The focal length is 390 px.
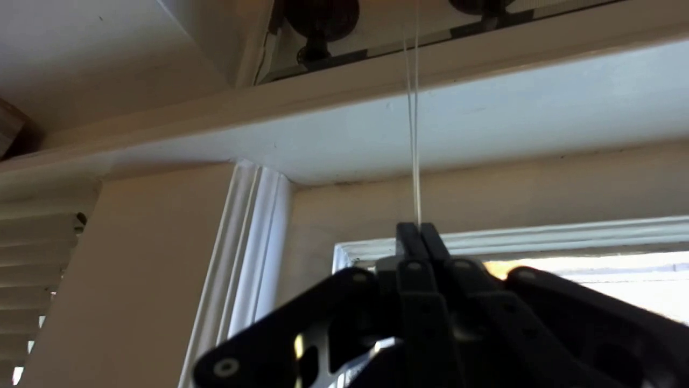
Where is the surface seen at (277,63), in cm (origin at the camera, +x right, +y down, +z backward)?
(-6.1, -11.7, -34.5)

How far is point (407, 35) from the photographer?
50.4 cm

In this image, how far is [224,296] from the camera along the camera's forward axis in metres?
0.244

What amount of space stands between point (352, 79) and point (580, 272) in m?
0.198

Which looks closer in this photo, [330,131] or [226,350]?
[226,350]

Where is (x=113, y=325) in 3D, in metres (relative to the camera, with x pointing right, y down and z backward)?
(-0.151, 0.083, -0.255)

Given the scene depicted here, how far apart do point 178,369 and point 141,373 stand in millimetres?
27

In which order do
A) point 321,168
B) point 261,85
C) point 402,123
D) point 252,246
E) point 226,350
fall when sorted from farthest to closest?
1. point 261,85
2. point 321,168
3. point 252,246
4. point 402,123
5. point 226,350

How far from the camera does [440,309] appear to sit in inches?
3.85

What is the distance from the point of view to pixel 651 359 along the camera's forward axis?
0.093 metres

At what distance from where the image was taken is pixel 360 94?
0.744 feet

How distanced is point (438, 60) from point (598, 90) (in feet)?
0.292

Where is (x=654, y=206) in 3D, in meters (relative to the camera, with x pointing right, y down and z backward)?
(0.175, 0.006, -0.225)

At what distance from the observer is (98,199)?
33.3cm

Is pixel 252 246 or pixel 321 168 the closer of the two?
pixel 252 246

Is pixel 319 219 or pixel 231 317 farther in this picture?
pixel 319 219

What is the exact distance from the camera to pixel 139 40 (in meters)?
0.283

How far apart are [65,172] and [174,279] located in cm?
15.2

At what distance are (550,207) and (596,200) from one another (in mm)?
25

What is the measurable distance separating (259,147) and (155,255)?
0.336ft

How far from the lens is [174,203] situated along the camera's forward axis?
11.24 inches

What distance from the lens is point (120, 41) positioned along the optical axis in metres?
0.285

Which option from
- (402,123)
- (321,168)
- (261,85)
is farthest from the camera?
(261,85)
